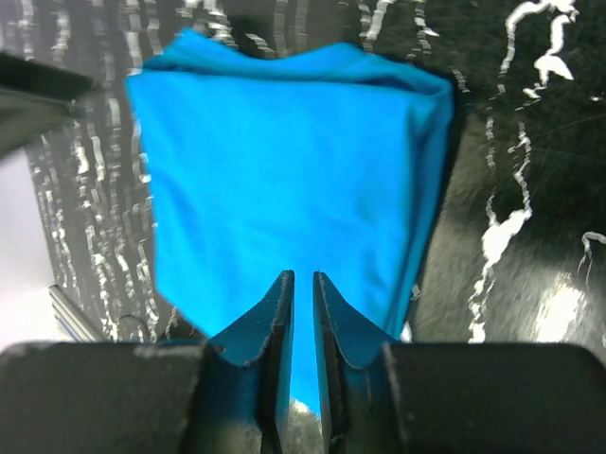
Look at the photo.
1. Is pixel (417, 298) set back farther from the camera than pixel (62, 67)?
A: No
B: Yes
A
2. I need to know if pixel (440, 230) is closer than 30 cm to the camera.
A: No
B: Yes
B
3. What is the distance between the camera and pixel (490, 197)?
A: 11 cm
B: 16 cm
B
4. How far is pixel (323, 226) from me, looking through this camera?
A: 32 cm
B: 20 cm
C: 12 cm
B
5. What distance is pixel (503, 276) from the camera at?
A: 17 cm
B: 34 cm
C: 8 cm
A
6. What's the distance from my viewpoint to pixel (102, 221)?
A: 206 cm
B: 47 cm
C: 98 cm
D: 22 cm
B
